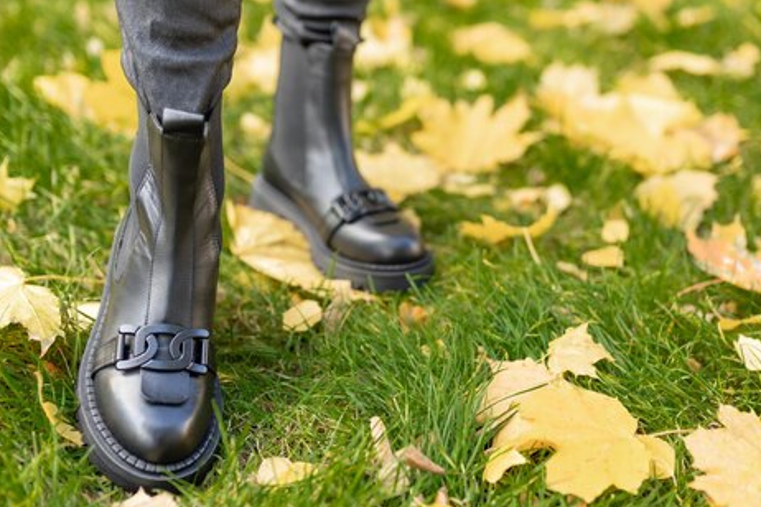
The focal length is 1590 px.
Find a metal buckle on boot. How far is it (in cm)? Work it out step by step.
Location: (154, 343)
Endpoints: (116, 346), (210, 351)
Apparent size = √((210 − 116)² + (351 − 346)²) = 94 px
Physical size ≈ 6.9 cm
Distance = focal length × physical size ÷ apparent size = 1590 × 6.9 ÷ 94 = 116.7 cm
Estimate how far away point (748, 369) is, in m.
1.241
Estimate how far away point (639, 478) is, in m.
1.110
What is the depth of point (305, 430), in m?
1.192
